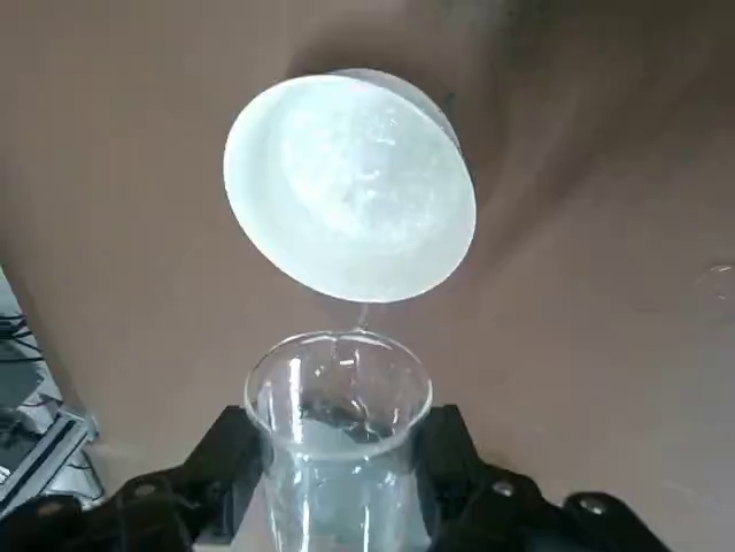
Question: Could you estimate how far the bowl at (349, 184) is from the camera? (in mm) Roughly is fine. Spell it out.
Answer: two hundred twenty millimetres

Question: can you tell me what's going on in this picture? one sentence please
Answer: a robot gripper is holding a clear cup on a brownish surface, with a round white container right next to the cup's rim.

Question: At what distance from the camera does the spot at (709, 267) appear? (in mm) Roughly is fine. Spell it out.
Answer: two hundred twenty-two millimetres

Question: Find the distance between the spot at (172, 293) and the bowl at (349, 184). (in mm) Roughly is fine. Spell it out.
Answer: two hundred twelve millimetres

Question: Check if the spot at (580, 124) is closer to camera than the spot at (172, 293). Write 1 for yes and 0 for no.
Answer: 1

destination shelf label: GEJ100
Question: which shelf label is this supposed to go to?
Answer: shelf label GEJ100

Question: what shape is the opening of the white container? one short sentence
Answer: its opening is round, looking like an oval from this angle.

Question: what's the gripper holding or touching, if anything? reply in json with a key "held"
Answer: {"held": "clear cup"}

